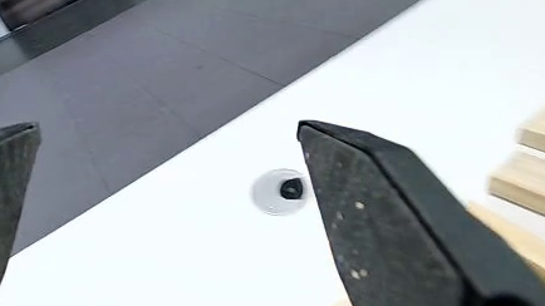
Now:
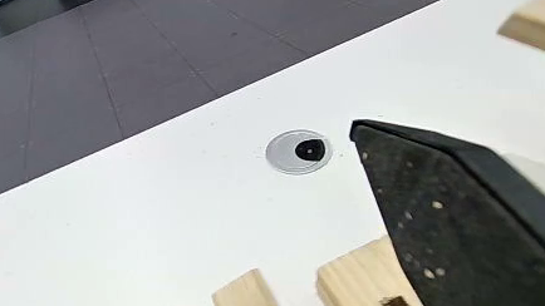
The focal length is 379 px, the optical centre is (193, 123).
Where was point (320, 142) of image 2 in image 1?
[299, 180]
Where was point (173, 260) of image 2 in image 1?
out of view
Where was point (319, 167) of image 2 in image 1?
[302, 205]
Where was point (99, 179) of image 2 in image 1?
[93, 246]
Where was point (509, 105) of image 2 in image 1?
[462, 126]
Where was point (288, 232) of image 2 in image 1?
[287, 277]
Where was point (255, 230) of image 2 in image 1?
[256, 279]
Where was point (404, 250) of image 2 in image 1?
on the gripper
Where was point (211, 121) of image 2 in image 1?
[195, 170]
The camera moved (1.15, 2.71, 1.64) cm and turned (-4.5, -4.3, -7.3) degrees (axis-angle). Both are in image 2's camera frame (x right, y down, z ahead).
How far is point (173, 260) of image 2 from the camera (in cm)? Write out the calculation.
Match in image 1: out of view, so can't triangulate
Depth ≈ 31.7 cm
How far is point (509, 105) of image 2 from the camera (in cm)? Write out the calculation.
Match in image 1: (462, 126)
Lens distortion: small
With the camera's turn undone = (462, 126) rotated by (4.5, 4.3, 7.3) degrees = (506, 134)
Parallax in y = 134 - 105 = 29 px
Pixels from centre = 134 - 123 = 11 px
Depth = (focal length * move down - pixels from centre * move ahead) / parallax = (379 * 2.71 - 11 * 1.64) / 29 = (1027.09 - 18.04) / 29 = 1009.05 / 29 = 34.8 cm
